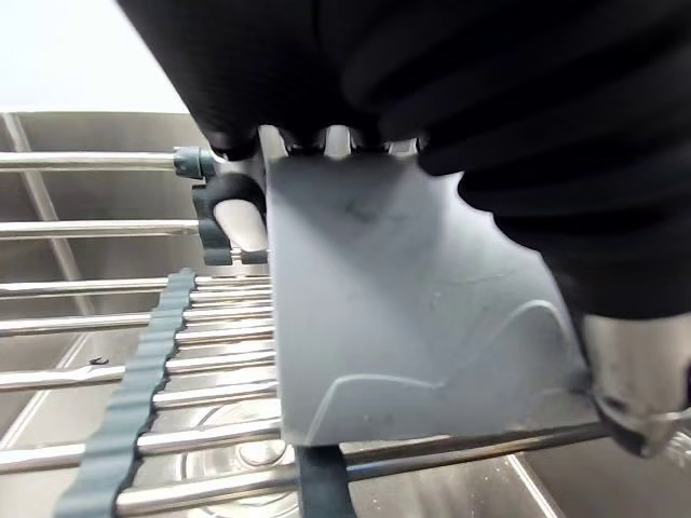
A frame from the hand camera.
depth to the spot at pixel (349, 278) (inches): 3.3
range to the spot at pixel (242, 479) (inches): 3.2
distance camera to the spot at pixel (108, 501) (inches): 2.8
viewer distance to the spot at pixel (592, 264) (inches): 2.3
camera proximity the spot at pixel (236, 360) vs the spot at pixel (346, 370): spot at pixel (346, 370)
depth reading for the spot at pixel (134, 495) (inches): 2.9
